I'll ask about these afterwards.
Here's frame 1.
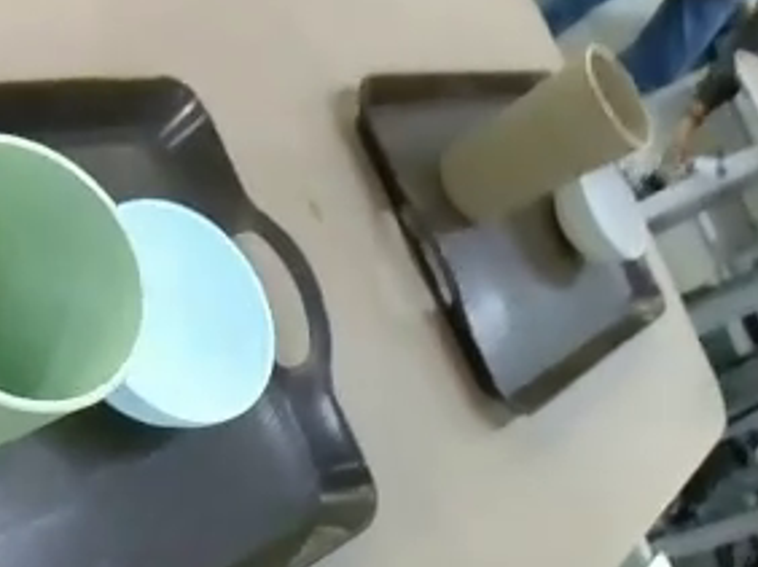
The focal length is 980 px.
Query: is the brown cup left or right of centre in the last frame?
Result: Right.
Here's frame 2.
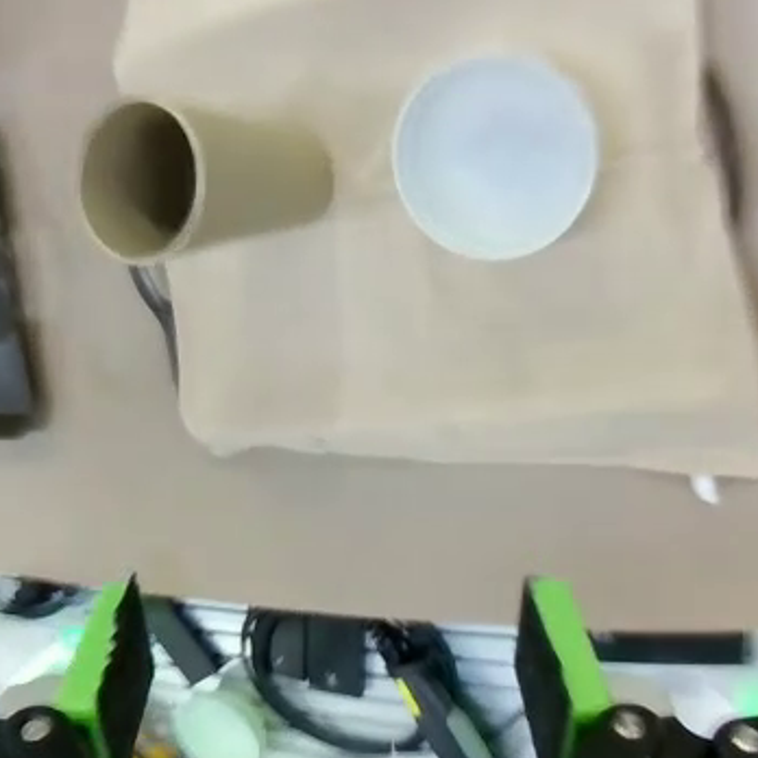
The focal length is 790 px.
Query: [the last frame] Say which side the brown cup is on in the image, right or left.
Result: Left.
